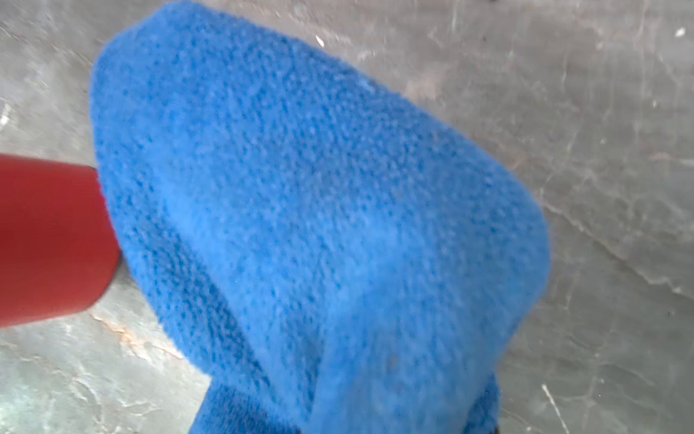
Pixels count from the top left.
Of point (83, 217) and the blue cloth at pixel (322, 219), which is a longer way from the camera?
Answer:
point (83, 217)
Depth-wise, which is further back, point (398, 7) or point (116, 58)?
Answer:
point (398, 7)
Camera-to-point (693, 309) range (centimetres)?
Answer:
14.9
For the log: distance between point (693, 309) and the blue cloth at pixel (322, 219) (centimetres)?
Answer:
15.7
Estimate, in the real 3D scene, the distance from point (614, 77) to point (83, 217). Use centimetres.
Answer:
22.5
